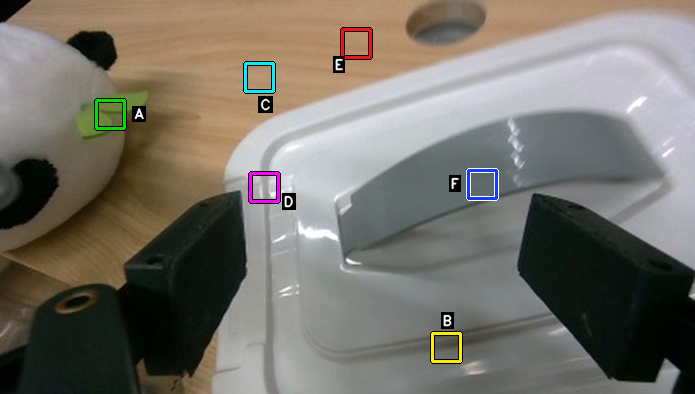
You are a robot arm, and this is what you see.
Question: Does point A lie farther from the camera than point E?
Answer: No

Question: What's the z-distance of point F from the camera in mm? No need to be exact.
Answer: About 111 millimetres

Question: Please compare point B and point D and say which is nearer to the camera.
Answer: Point B

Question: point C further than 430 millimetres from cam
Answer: No

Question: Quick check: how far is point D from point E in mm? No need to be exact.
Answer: About 123 millimetres

